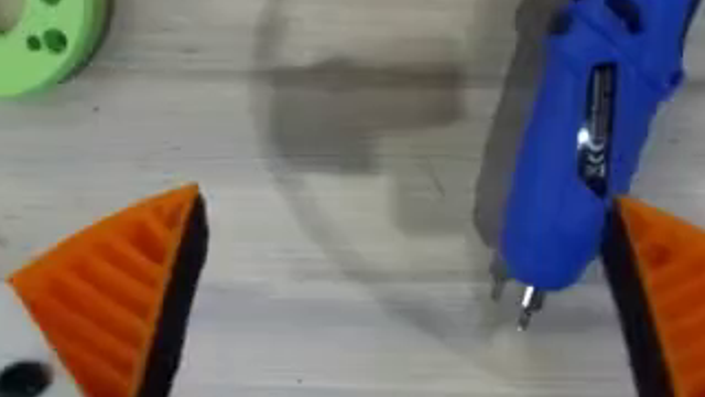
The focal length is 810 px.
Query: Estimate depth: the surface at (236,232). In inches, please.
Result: 14.4 inches.
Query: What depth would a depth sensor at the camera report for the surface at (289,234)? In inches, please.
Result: 14.3 inches.
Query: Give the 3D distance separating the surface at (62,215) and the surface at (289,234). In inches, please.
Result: 4.0 inches.
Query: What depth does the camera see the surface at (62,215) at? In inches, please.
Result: 14.5 inches.
